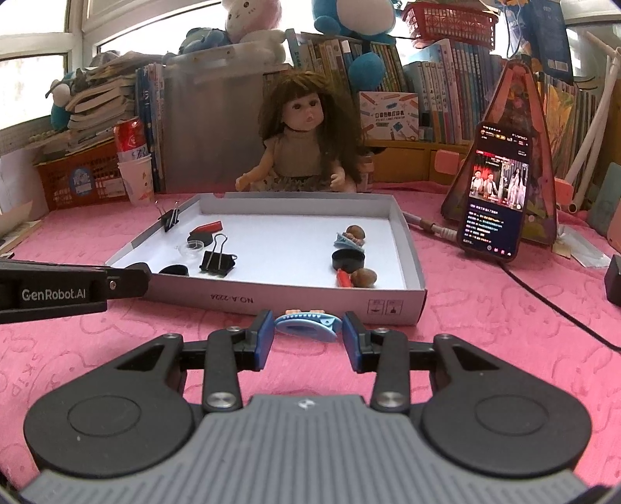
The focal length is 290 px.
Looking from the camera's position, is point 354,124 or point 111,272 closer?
point 111,272

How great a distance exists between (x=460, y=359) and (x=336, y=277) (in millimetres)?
199

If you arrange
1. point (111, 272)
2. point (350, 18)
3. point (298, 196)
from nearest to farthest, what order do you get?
point (111, 272) < point (298, 196) < point (350, 18)

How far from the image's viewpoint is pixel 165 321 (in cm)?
22.7

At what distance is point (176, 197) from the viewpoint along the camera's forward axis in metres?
0.542

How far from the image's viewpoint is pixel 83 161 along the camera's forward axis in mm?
533

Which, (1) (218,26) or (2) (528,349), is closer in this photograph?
(2) (528,349)

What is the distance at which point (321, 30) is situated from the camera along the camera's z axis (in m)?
0.470

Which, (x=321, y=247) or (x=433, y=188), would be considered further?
(x=433, y=188)

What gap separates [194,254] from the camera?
32.7cm

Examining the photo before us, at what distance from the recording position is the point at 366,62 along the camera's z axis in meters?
0.459

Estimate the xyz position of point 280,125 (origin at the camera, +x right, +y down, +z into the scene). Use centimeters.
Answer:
(-5.0, -21.3, 45.7)

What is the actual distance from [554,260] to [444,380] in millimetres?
364

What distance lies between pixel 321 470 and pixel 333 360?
0.163m

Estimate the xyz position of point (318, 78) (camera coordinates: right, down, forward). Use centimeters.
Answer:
(1.3, -27.8, 40.6)

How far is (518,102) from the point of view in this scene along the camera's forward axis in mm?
268

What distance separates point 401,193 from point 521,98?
29.0 cm

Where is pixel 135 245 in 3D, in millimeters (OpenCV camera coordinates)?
(-204, -7, 294)

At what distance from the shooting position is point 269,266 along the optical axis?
30.4 centimetres

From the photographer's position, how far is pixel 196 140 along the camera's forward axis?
54.1cm

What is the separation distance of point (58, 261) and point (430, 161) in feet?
2.249

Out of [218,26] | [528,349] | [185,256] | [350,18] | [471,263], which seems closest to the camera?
[528,349]

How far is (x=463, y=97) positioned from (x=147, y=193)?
0.694 meters
